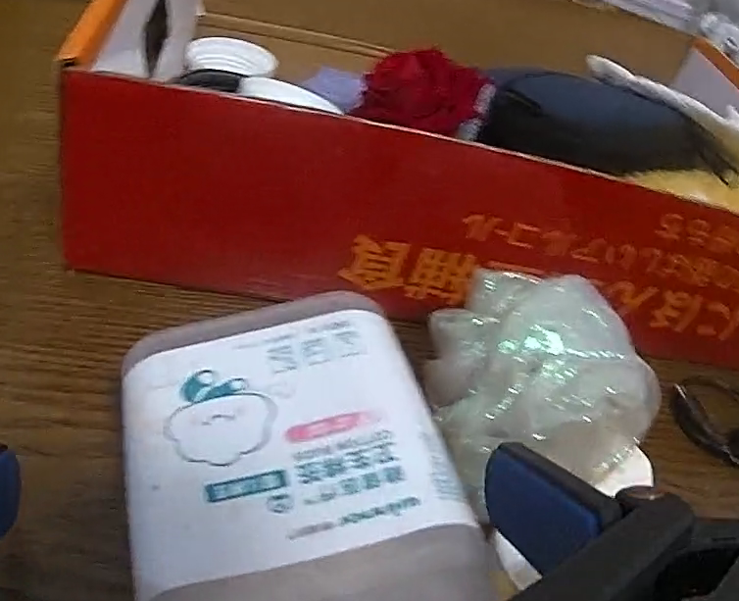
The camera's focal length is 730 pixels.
Operator: closer to camera: the spot at (453, 355) or the spot at (635, 31)?
Robot: The spot at (453, 355).
Operator: Distance from camera: which is greater, the spot at (554, 338) or the spot at (440, 4)?
Robot: The spot at (440, 4).
Operator: The spot at (7, 208) or the spot at (439, 489), which one's closer?
Robot: The spot at (439, 489).
